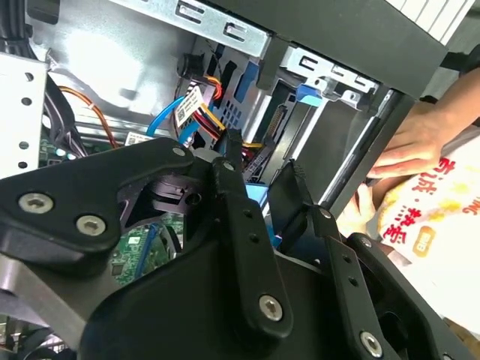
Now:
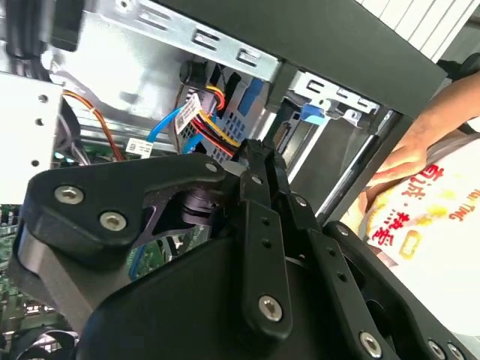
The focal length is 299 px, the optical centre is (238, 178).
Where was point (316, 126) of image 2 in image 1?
[314, 108]
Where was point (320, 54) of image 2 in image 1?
[311, 27]
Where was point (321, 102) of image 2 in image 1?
[317, 82]
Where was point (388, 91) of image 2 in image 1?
[386, 68]
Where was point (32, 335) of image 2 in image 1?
[38, 336]
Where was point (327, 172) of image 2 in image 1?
[329, 160]
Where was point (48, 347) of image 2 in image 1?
[56, 348]
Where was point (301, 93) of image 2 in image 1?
[294, 70]
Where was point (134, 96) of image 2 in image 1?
[133, 92]
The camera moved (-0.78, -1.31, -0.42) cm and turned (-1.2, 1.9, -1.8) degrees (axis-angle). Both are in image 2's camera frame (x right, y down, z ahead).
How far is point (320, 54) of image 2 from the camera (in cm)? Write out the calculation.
Match in image 1: (311, 27)
Lens distortion: small
Without the rotation = (311, 27) rotated by (1.2, -1.9, 1.8) degrees = (306, 23)
Parallax in y = 23 − 54 = -31 px
Pixels from centre = 23 − 178 = -155 px
Depth = (focal length × move down − pixels from centre × move ahead) ÷ parallax = (299 × (-1.31) − (-155) × (-0.42)) ÷ (-31) = (-391.69 − 65.1) ÷ (-31) = -456.79 ÷ (-31) = 14.7 cm
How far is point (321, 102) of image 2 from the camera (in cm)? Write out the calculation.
Match in image 1: (317, 82)
Lens distortion: small
Without the rotation = (317, 82) rotated by (1.2, -1.9, 1.8) degrees = (310, 78)
Parallax in y = 78 − 102 = -24 px
Pixels from centre = 78 − 178 = -100 px
Depth = (focal length × move down − pixels from centre × move ahead) ÷ parallax = (299 × (-1.31) − (-100) × (-0.42)) ÷ (-24) = (-391.69 − 42) ÷ (-24) = -433.69 ÷ (-24) = 18.1 cm
